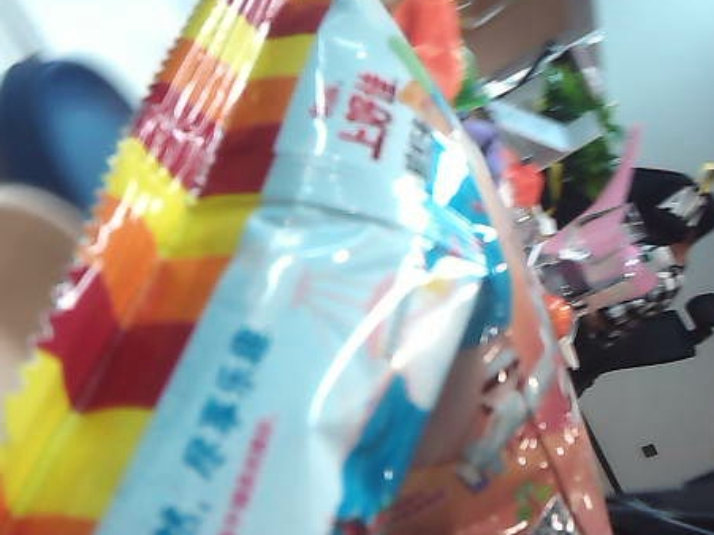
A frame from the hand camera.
Query: Compute the depth difference, point [558, 26] minus point [691, 532]. Give it in m.
Result: The camera's distance to point [558, 26] is greater than its distance to point [691, 532] by 1.09 m.
Query: Compute the depth difference, point [657, 459] minus point [713, 299]. Give it in m.
Result: The camera's distance to point [657, 459] is greater than its distance to point [713, 299] by 0.96 m.
Query: Compute the depth difference, point [634, 113] minus point [32, 102]. Give it in m.
Result: The camera's distance to point [634, 113] is greater than its distance to point [32, 102] by 3.26 m.
Query: How far is point [662, 420] from me, looking through this camera (m)?
Result: Along the camera's viewing axis, point [662, 420] is 4.08 m out.
